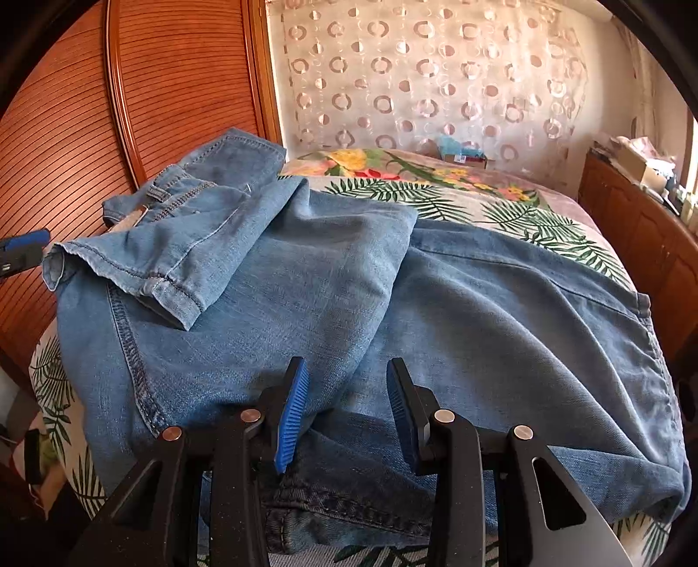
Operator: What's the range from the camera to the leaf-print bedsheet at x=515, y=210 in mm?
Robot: 280
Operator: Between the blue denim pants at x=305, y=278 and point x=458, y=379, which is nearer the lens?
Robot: point x=458, y=379
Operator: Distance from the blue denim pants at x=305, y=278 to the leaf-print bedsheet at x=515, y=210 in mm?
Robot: 278
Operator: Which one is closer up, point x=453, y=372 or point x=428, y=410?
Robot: point x=428, y=410
